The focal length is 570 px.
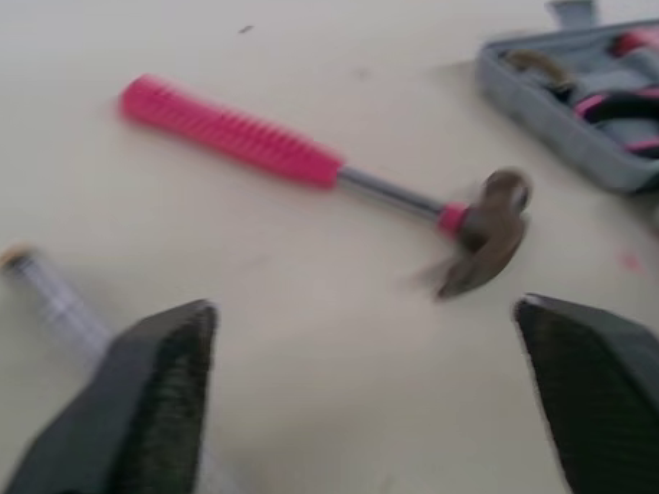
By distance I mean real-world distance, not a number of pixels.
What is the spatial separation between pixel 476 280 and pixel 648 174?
11.5 centimetres

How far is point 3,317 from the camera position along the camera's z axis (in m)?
0.16

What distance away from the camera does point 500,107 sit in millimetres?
298

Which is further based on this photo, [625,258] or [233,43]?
[233,43]

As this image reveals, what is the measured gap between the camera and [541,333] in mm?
95

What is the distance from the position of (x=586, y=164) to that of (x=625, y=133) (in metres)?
0.03

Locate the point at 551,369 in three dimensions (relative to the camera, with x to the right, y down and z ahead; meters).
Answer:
(0.036, 0.020, 0.091)

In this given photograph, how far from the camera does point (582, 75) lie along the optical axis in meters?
0.33

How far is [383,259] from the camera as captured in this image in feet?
0.68

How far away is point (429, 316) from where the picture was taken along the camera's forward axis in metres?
0.19

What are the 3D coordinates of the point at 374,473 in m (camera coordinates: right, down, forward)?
(0.012, 0.062, 0.152)

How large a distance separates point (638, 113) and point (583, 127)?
5.8cm

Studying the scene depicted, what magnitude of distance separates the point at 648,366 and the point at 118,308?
5.71 inches

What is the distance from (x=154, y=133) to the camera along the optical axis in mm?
234

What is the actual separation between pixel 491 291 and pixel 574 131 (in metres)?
0.11

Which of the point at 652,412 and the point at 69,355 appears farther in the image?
the point at 69,355

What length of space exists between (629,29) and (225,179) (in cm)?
31.3

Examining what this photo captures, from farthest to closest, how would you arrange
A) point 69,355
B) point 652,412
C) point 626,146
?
point 626,146
point 69,355
point 652,412

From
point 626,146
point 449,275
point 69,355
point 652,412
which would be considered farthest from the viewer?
point 626,146

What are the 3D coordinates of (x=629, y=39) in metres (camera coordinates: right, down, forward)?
(0.196, -0.135, 0.372)

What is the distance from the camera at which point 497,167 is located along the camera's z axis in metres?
0.26

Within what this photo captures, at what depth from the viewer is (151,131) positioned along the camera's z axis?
23.5 centimetres

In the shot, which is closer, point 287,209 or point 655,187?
point 287,209
